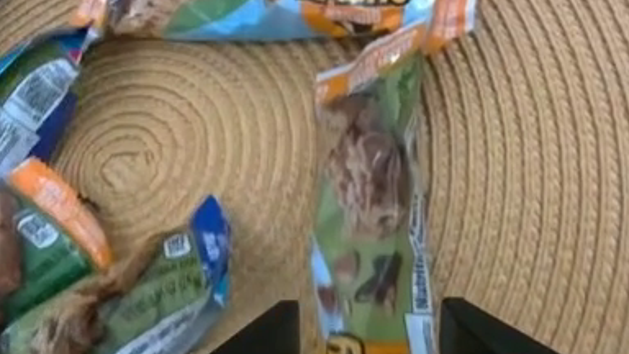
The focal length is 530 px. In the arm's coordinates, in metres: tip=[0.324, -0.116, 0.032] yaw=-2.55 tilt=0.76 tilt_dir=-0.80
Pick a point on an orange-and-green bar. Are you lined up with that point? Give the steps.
Orange-and-green bar: at (369, 267)
Spot straight below the gripper: (381, 344)
Error right in the image ≈ -0.002 m
Error up in the image ≈ 0.018 m
Image right, in the arm's axes = (cos(yaw), sin(yaw)) = (cos(-2.55), sin(-2.55)) = (-0.830, -0.558)
Image up, in the arm's axes = (-sin(yaw), cos(yaw)) = (0.558, -0.830)
Move = error right · image right + error up · image up = -0.002 · (-0.830, -0.558) + 0.018 · (0.558, -0.830) = (0.012, -0.014) m
Goal = tip + move = (0.324, -0.116) + (0.012, -0.014) = (0.336, -0.130) m
Distance to move = √(0.012² + (-0.014)²) = 0.018 m
Lined up (within 0.02 m)? 0.018 < 0.02, so yes
